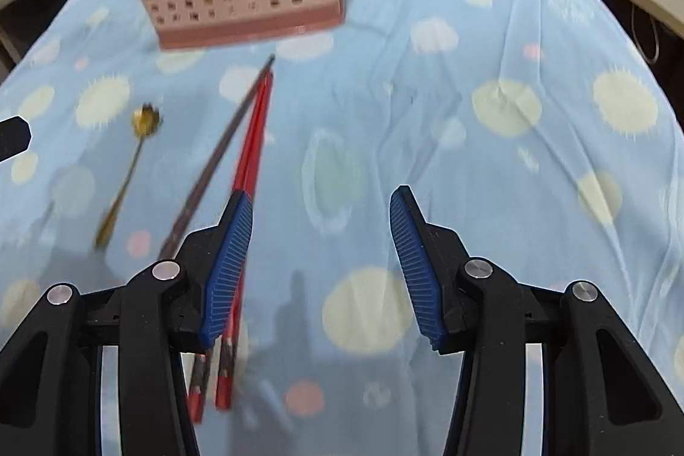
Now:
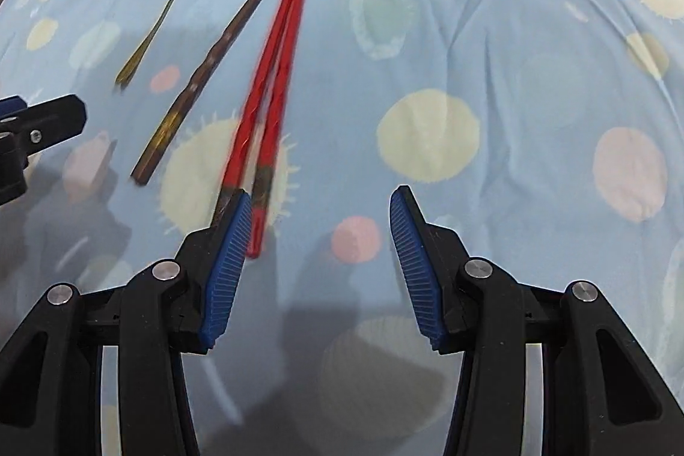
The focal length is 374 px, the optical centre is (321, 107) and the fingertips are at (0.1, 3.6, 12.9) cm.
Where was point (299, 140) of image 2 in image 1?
[256, 316]
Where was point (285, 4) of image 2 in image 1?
[241, 171]
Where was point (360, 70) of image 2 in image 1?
[309, 246]
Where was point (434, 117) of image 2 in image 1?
[373, 296]
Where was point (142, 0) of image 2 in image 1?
[112, 145]
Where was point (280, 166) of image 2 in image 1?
[242, 337]
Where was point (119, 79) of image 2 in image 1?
[99, 241]
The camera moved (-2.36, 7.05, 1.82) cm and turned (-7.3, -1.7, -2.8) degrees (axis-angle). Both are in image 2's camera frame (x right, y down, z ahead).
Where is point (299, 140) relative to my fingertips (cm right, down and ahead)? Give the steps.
Same point in image 1: (256, 316)
Lens distortion: too large to triangulate
Depth by eye ~ 16.8 cm
Right of the camera = (x - centre x) * depth / focal length = (299 - 321) * 16.8 / 374 = -1.0 cm
Down from the camera = (y - centre y) * depth / focal length = (140 - 107) * 16.8 / 374 = 1.5 cm
Offset = (right, down, depth) - fingertips = (-1.0, 1.5, 16.8) - (0.1, 3.6, 12.9) = (-1.1, -2.1, 3.9) cm
Between the fingers? no
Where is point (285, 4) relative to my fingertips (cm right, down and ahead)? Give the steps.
Same point in image 1: (241, 171)
Lens distortion: small
With the camera's turn undone = (241, 171) rotated by (7.3, 1.7, 2.8) degrees = (252, 119)
Disparity in y = 119 - 4 = 115 px
Pixels from centre = 119 - 107 = 12 px
Depth = (focal length * move down - pixels from centre * move ahead) / disparity = (374 * 7.05 - 12 * 1.82) / 115 = (2636.7 - 21.84) / 115 = 2614.86 / 115 = 22.7 cm
Right of the camera ~ -2.3 cm
Down from the camera ~ -6.5 cm
Offset = (right, down, depth) - fingertips = (-2.3, -6.5, 22.7) - (0.1, 3.6, 12.9) = (-2.4, -10.1, 9.8) cm
Between the fingers? no
